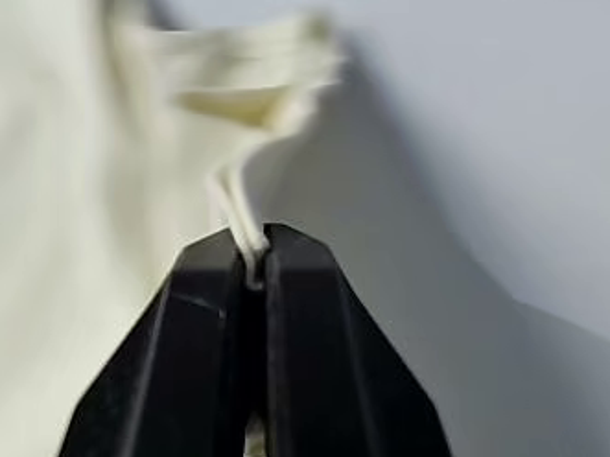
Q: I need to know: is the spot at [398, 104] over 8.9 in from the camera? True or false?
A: false
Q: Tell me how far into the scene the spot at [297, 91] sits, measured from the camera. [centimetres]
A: 14.2 cm.
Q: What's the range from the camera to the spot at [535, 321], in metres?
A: The spot at [535, 321] sits about 0.118 m away.
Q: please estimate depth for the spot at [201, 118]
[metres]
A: Around 0.148 m.
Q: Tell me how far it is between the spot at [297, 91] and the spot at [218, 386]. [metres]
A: Roughly 0.096 m.
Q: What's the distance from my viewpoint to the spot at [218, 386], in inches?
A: Depth: 2.4 in.
